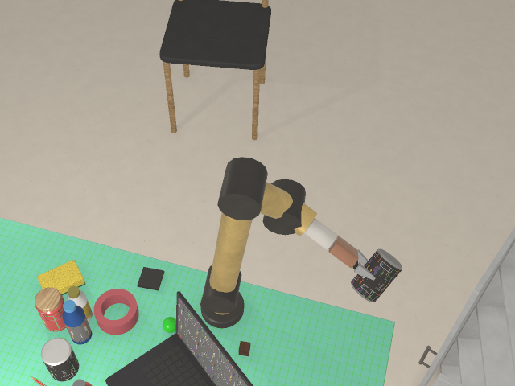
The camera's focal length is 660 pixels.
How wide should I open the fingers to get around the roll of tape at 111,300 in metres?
0.1 m
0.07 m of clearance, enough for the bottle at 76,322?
yep
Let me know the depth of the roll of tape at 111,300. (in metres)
1.8 m
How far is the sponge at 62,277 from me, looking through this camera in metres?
1.9 m
